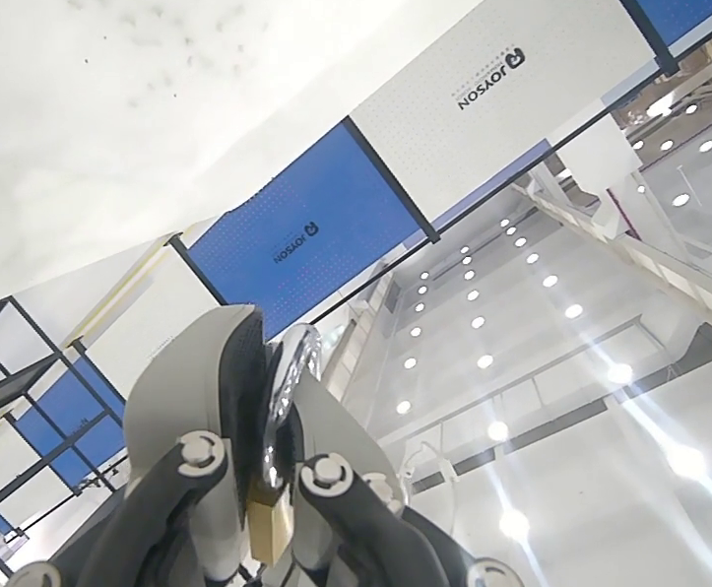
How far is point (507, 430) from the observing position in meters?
8.27

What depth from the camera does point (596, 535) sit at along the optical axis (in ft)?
23.00

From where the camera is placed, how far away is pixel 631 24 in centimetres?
265.8

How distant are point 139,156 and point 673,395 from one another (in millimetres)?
9222

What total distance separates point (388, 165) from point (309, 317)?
44.60 inches

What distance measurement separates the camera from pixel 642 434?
7.70 m

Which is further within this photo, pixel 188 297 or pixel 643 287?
pixel 643 287

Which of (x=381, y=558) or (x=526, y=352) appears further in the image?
(x=526, y=352)

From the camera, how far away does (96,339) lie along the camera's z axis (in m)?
3.87

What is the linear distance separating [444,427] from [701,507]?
12.289 feet

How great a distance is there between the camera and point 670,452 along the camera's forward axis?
7407mm

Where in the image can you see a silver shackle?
(291,382)

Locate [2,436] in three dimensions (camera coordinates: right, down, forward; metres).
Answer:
(-4.041, 1.604, 4.654)

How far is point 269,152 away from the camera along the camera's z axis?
0.48m

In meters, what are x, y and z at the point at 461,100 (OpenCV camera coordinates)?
(0.575, -1.066, 2.893)

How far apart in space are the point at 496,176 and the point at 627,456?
6.54 meters

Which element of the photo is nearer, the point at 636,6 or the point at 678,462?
the point at 636,6

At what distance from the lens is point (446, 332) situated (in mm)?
9710
